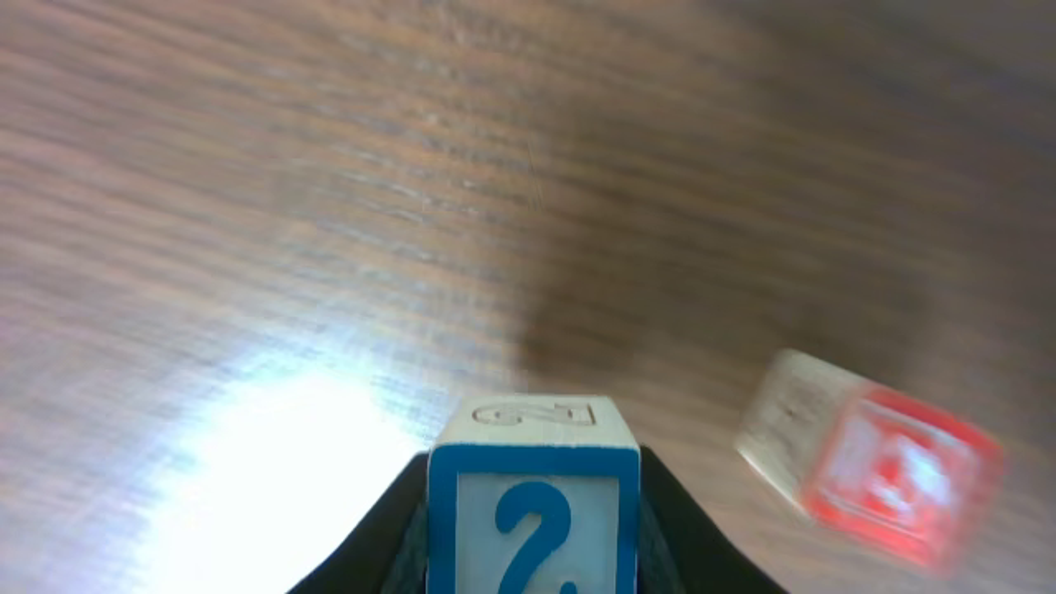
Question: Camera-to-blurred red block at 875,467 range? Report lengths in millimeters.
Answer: 107

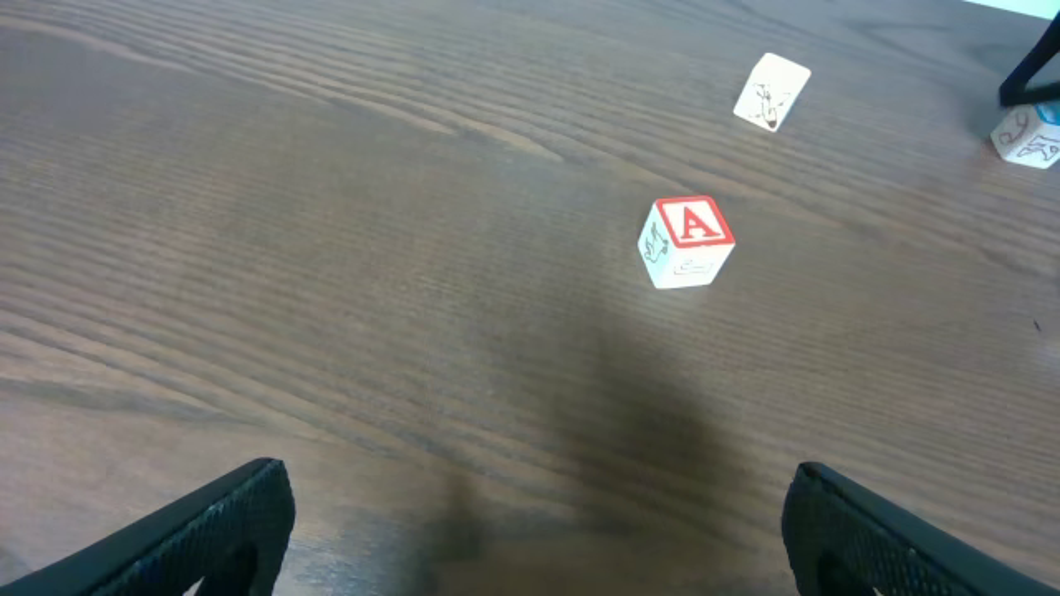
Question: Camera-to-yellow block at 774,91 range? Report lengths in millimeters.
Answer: 322

